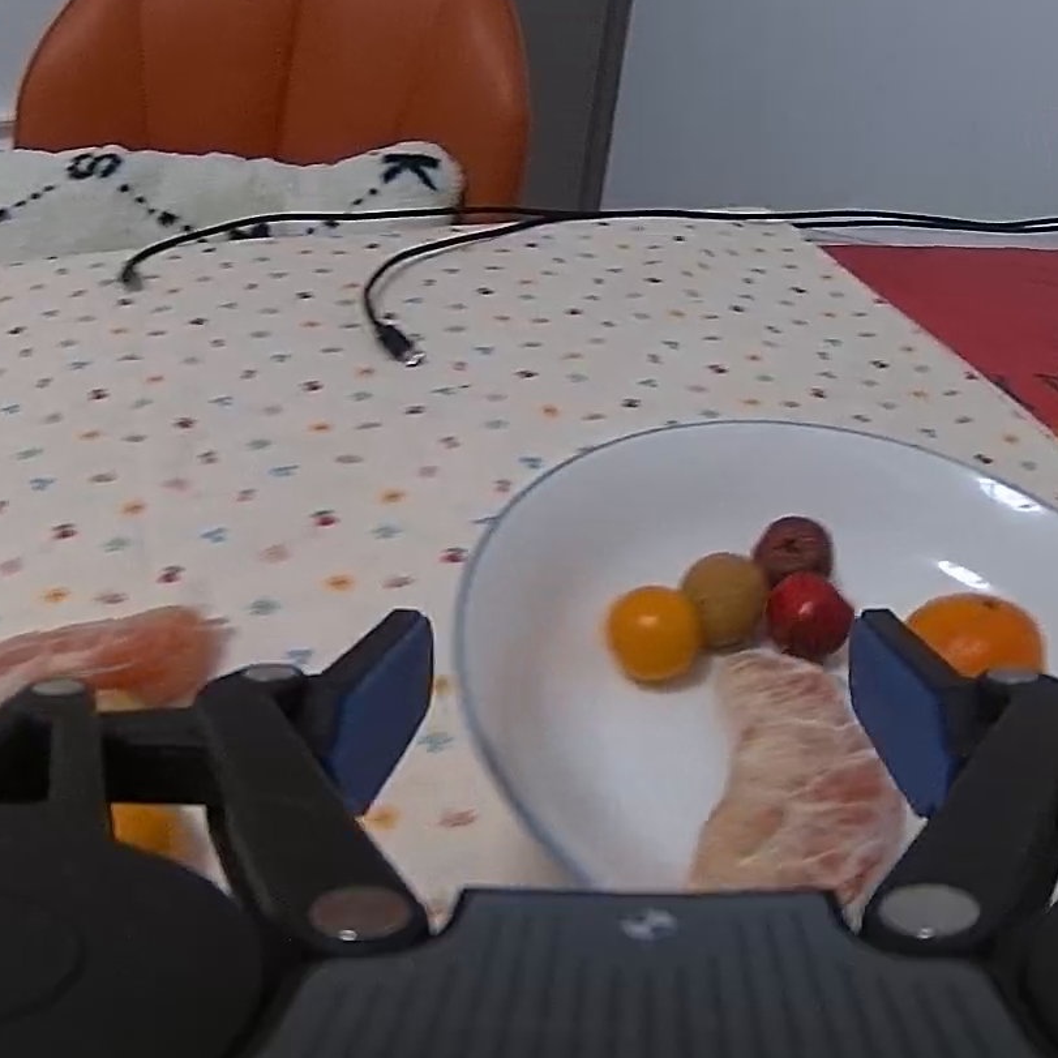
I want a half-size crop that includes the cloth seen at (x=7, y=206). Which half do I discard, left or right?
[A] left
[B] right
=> [B]
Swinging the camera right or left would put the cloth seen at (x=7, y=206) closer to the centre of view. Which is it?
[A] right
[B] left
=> [B]
